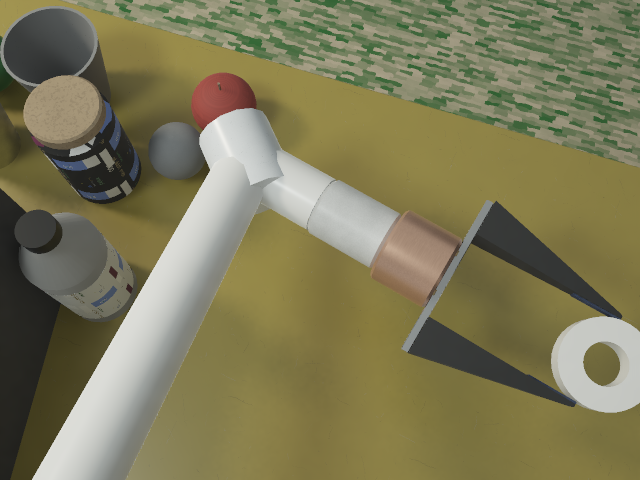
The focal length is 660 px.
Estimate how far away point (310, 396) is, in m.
0.601
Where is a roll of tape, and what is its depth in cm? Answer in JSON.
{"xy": [576, 376], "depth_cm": 47.1}
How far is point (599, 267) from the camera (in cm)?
64.4
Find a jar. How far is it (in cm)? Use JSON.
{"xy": [82, 138], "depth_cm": 54.8}
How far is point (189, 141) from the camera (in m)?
0.630
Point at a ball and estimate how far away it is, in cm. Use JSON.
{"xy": [176, 151], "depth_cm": 62.4}
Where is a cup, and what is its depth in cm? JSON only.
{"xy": [53, 48], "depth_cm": 67.4}
